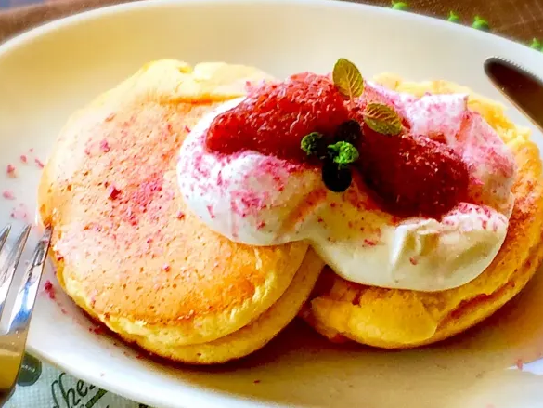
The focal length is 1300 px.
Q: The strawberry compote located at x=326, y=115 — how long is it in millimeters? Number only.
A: 76
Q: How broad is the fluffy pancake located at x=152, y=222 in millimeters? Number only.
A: 93
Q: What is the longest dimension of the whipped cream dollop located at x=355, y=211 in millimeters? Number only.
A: 101
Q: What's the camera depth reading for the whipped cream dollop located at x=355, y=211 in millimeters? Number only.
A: 404
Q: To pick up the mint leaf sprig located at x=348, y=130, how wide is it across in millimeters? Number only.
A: 27
